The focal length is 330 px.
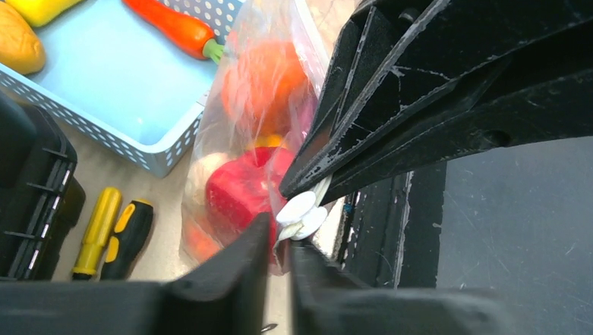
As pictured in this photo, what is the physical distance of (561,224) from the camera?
445mm

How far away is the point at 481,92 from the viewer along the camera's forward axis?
81mm

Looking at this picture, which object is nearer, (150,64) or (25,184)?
(25,184)

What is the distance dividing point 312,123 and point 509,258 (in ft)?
1.294

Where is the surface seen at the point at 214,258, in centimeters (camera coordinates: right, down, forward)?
(-2.3, 2.6, 9.3)

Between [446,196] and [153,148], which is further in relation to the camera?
[446,196]

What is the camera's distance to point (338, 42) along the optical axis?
0.432 feet

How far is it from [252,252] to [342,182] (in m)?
0.041

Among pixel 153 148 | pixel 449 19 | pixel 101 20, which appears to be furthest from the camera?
pixel 101 20

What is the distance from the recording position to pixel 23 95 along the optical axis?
30.2cm

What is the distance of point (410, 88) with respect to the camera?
0.087m

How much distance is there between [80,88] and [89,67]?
3.0 cm

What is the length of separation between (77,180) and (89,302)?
0.349 m

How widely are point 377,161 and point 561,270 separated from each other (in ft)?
1.504

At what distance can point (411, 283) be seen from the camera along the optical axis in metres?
0.359

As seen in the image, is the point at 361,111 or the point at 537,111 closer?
the point at 537,111

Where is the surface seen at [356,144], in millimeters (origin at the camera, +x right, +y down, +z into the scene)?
(19, -7, 105)

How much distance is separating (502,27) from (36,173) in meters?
0.253

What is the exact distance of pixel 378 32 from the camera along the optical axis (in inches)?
4.46

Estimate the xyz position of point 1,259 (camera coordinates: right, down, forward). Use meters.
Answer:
(-0.169, 0.053, 0.186)

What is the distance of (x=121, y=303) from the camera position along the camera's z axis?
32 millimetres

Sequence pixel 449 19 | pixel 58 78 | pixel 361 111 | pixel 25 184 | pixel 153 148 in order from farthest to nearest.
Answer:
pixel 58 78 > pixel 153 148 > pixel 25 184 > pixel 361 111 > pixel 449 19

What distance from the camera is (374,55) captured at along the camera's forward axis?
0.374 ft
